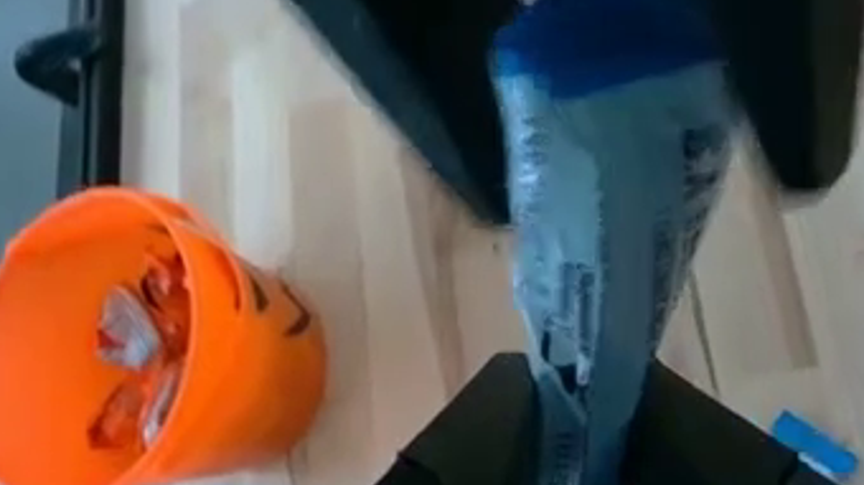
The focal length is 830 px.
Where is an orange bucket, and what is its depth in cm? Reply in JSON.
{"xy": [39, 377], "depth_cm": 41.4}
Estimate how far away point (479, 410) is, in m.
0.086
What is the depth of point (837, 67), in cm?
6.6
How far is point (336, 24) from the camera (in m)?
0.086
